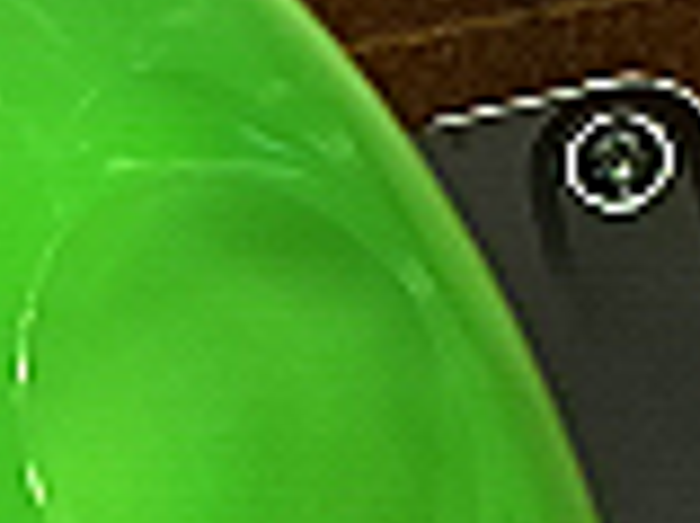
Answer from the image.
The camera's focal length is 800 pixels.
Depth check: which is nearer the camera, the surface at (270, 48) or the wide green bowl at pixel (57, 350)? The surface at (270, 48).
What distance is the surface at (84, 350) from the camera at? Approximately 17.1 cm.
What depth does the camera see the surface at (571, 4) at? Approximately 75.2 cm.
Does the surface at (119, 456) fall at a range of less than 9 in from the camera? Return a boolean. True
